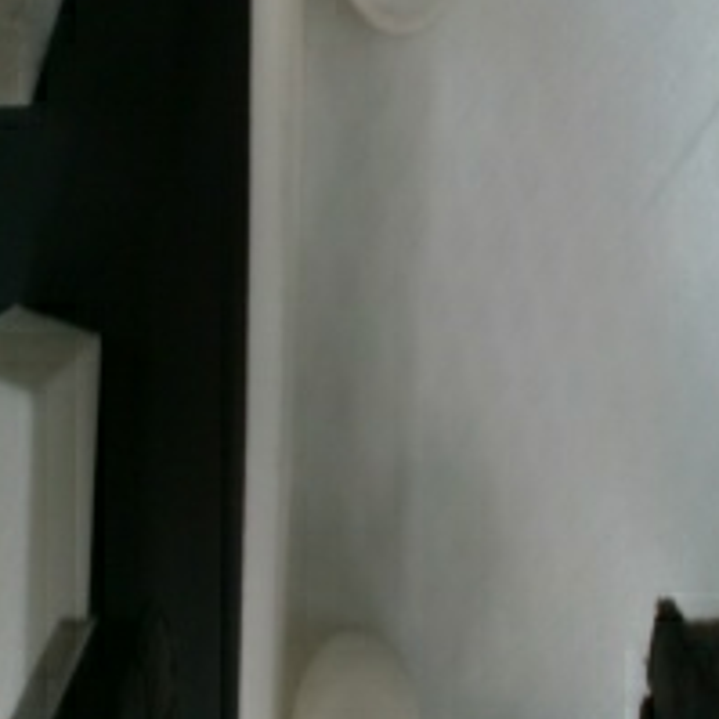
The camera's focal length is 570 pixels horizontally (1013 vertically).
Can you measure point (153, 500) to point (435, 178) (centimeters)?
8.2
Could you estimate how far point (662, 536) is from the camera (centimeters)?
14.3
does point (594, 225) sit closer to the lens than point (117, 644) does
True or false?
False
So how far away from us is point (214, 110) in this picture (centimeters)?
13.1
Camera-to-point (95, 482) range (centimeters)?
14.3
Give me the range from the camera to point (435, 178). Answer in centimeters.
13.3
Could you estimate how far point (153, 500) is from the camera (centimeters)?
14.4
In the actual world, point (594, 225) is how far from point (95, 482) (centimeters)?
12.6
